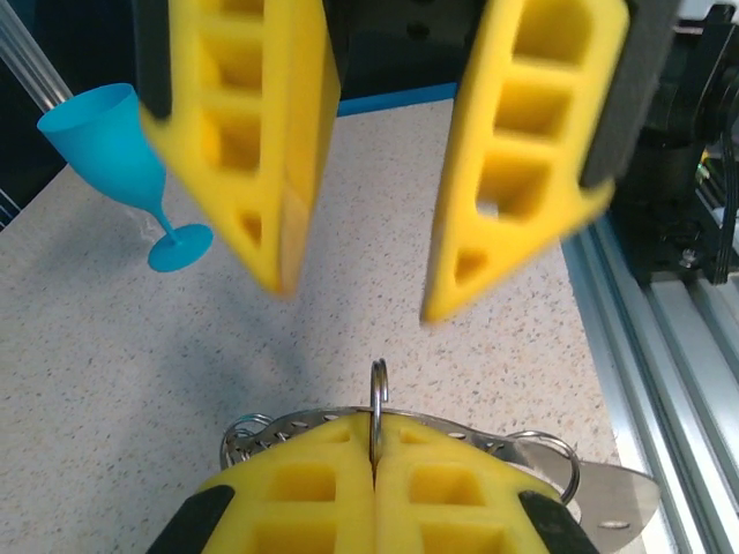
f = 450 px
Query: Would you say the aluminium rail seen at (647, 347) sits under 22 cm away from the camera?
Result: No
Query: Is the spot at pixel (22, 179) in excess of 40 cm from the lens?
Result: Yes
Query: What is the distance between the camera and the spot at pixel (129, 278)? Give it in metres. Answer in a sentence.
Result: The spot at pixel (129, 278) lies at roughly 0.475 m from the camera.
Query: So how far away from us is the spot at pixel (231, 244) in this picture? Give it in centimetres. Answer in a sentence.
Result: The spot at pixel (231, 244) lies at roughly 8.0 cm from the camera.
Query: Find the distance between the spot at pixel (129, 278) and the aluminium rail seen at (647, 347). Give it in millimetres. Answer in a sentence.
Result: The spot at pixel (129, 278) and the aluminium rail seen at (647, 347) are 477 mm apart.
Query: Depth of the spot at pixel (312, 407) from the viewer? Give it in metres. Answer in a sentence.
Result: In this image, the depth of the spot at pixel (312, 407) is roughly 0.322 m.
